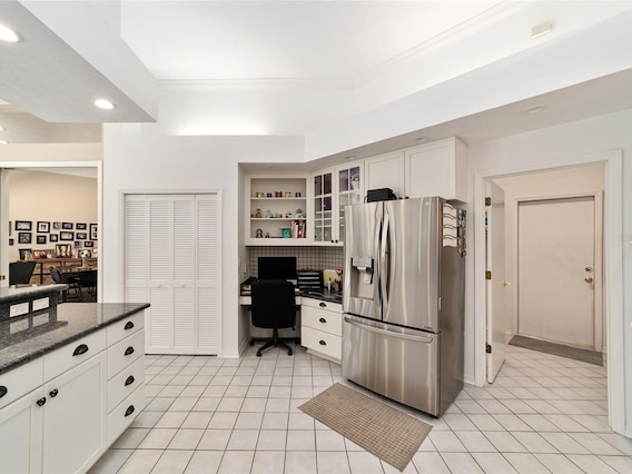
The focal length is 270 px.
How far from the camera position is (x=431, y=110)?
2319mm

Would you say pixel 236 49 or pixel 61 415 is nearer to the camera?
pixel 61 415

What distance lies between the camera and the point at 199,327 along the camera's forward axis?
3320 millimetres

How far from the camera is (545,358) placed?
349cm

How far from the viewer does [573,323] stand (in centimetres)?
389

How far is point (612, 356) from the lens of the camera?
7.24 ft

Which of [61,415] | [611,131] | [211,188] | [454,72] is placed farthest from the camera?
[211,188]

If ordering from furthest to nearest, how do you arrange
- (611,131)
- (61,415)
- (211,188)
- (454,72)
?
(211,188) → (454,72) → (611,131) → (61,415)

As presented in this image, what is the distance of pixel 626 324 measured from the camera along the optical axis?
2.15 meters

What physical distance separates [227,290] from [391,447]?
232cm

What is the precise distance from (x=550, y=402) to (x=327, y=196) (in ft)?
9.98

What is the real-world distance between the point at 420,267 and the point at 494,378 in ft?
5.61

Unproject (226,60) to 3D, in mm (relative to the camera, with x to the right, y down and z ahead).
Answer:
(-1075, -2088, 3089)

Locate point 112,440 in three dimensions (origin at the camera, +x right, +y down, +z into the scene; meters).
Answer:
(-1.34, 1.33, 1.67)

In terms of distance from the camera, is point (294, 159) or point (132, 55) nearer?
point (132, 55)

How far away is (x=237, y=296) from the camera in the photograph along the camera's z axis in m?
3.33

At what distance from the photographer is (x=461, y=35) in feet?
8.83

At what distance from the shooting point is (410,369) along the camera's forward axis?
2.34m

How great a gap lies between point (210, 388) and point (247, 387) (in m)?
0.36

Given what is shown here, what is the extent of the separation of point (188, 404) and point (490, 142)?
3.78 m

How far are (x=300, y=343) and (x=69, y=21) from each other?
3.58m

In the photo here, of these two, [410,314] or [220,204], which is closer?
[410,314]

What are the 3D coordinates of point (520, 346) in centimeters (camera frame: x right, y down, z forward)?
(284, 154, 389)
